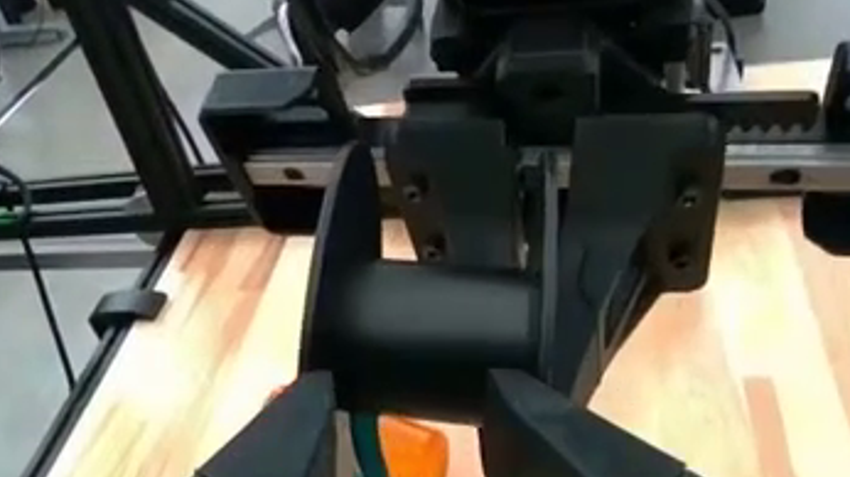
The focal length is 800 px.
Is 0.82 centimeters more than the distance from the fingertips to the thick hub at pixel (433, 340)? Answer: no
